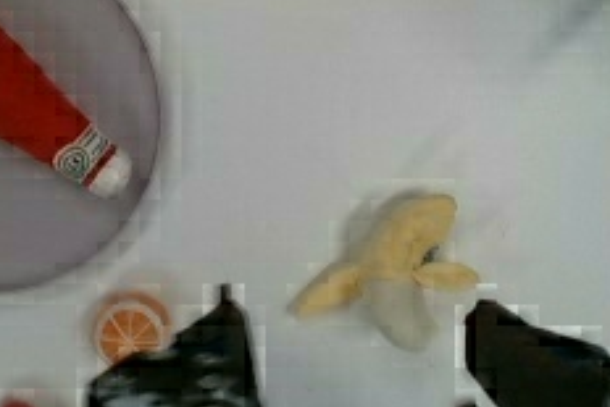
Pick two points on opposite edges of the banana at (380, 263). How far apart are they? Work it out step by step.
True span: about 7.1 cm
Edges: (354, 238), (426, 307)
Span in the image = sqrt((426 - 354)^2 + (307 - 238)^2) = 100 px
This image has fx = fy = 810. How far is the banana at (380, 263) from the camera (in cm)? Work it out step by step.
Depth = focal length * true span / span in the image = 810 * 7.1 / 100 = 57.5 cm
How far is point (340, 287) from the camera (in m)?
0.577
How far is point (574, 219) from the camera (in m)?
0.582
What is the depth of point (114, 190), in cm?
56.3
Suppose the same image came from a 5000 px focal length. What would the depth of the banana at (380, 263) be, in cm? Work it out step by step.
Depth = focal length * true span / span in the image = 5000 * 7.1 / 100 = 355.0 cm
